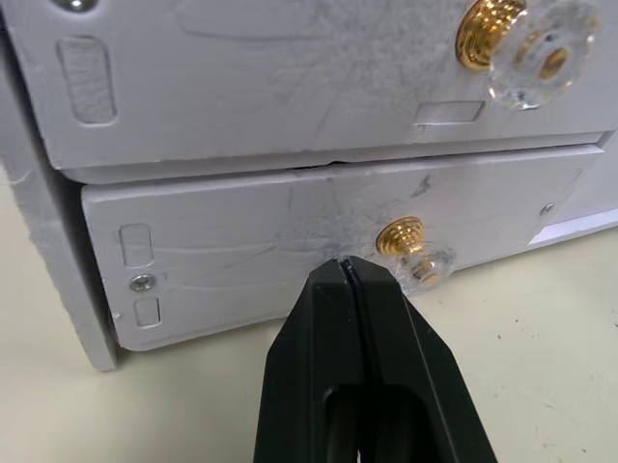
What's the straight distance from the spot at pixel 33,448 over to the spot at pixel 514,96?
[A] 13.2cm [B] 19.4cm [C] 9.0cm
A
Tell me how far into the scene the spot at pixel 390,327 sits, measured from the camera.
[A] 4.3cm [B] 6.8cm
B
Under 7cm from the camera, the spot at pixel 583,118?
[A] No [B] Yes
A
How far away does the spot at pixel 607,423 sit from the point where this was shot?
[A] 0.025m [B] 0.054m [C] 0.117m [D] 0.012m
C
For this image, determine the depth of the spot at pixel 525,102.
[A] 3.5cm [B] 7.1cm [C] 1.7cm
B
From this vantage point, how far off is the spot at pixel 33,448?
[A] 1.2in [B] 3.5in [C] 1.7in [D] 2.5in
B
